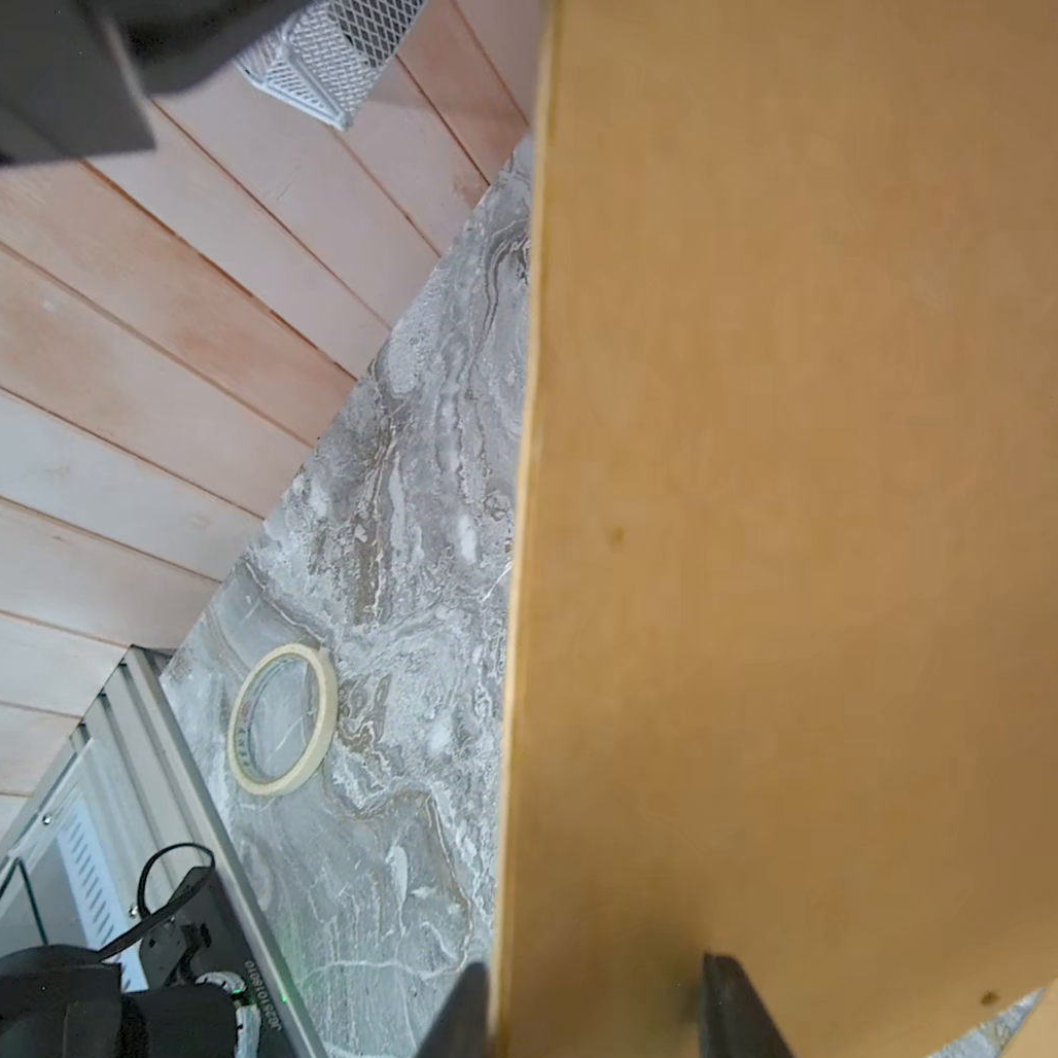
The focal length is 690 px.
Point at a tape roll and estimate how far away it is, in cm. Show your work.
Pixel: (307, 654)
Edges: (282, 646), (282, 794)
Apparent size = 794 - 646 = 148 px
Real size ≈ 9.4 cm
Distance = focal length · real size / apparent size = 690 · 9.4 / 148 = 43.8 cm
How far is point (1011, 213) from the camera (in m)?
0.089
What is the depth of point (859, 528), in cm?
9.0
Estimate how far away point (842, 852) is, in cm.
10.7
